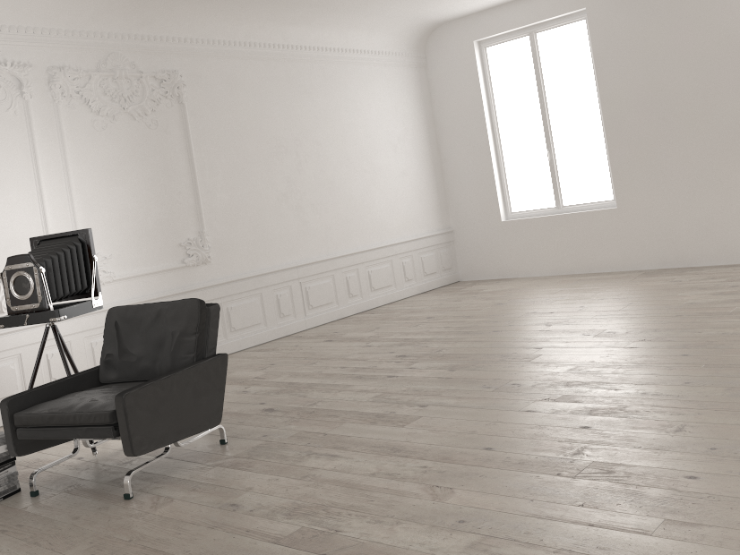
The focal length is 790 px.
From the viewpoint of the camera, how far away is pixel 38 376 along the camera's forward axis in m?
7.11

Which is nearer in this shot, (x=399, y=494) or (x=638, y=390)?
(x=399, y=494)

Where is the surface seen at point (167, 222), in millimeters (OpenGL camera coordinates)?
(-2085, 571, -8172)

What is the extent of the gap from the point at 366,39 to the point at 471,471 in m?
7.81

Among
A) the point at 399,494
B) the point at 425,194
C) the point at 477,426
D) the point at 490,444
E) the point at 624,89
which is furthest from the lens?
the point at 425,194

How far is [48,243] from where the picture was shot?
5.75 meters

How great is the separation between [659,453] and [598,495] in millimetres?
546

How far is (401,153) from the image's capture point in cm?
1113

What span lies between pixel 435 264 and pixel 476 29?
342cm

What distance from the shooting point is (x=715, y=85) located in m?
9.11

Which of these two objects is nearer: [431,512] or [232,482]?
[431,512]

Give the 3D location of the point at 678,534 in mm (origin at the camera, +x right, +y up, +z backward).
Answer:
(1147, -951, -3044)

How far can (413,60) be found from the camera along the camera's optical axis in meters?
11.4

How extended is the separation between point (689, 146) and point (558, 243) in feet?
7.18

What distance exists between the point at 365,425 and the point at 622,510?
2.10 m

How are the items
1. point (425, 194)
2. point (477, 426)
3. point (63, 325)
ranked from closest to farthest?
1. point (477, 426)
2. point (63, 325)
3. point (425, 194)

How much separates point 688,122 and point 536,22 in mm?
2472

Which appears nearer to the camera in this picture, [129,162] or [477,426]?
[477,426]

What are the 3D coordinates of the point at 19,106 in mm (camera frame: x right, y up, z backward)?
(-3161, 1543, -7037)

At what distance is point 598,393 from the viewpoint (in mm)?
5016

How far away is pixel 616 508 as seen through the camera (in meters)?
3.36

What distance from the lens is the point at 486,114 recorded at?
1121 centimetres

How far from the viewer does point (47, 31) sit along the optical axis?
23.7 ft
